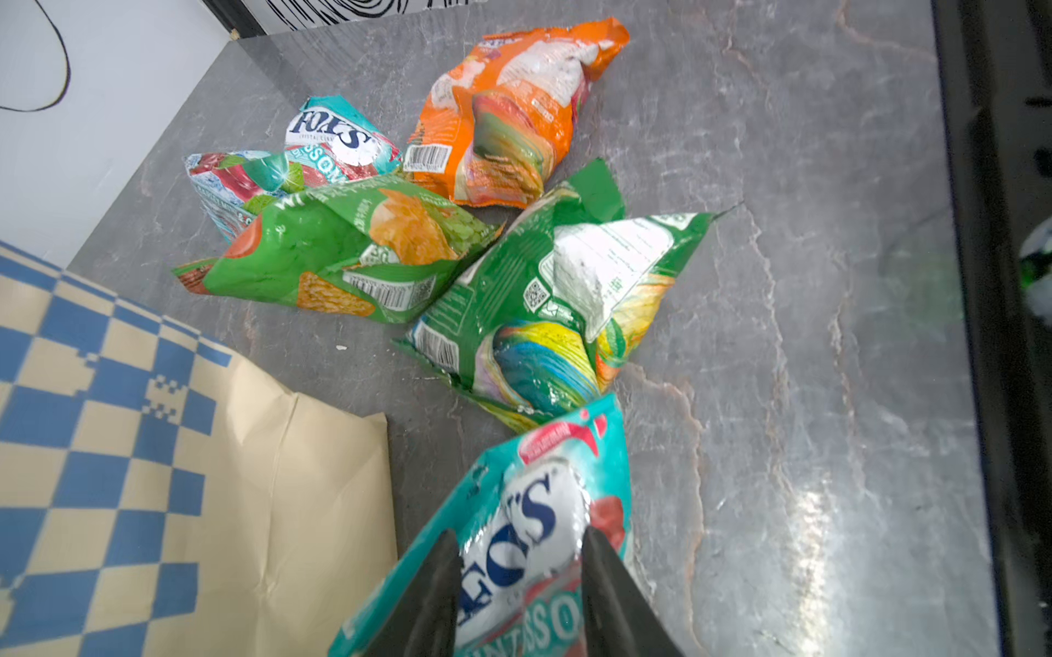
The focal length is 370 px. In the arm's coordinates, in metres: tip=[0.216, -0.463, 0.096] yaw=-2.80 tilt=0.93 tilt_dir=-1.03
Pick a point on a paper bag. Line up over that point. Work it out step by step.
Paper bag: at (199, 509)
Spot straight below the gripper: (532, 543)
Offset right in the picture ≈ -0.095 m
Offset up in the picture ≈ 0.009 m
Picture right, in the arm's axes = (cos(yaw), sin(yaw)) = (cos(-2.80), sin(-2.80)) = (-0.942, -0.335)
Picture up, in the arm's axes = (-sin(yaw), cos(yaw)) = (0.335, -0.942)
Move = offset right × picture right + offset up × picture up = -0.095 × (-0.942, -0.335) + 0.009 × (0.335, -0.942) = (0.093, 0.023) m
Goal = tip + move = (0.216, -0.463) + (0.093, 0.023) = (0.309, -0.440) m
Length of the move = √(0.093² + 0.023²) = 0.096 m
Already lined up (within 0.02 m)? 0.096 ≥ 0.02, so no
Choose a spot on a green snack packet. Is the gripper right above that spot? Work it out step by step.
Green snack packet: at (363, 247)
Spot straight below the gripper: (532, 543)
Offset right in the picture ≈ -0.072 m
Offset up in the picture ≈ 0.108 m
Picture right, in the arm's axes = (cos(yaw), sin(yaw)) = (cos(-2.80), sin(-2.80)) = (-0.942, -0.335)
Picture up, in the arm's axes = (-sin(yaw), cos(yaw)) = (0.335, -0.942)
Move = offset right × picture right + offset up × picture up = -0.072 × (-0.942, -0.335) + 0.108 × (0.335, -0.942) = (0.104, -0.078) m
Goal = tip + move = (0.216, -0.463) + (0.104, -0.078) = (0.320, -0.541) m
Length of the move = √(0.104² + (-0.078)²) = 0.130 m
Lined up (within 0.02 m)? 0.130 ≥ 0.02, so no
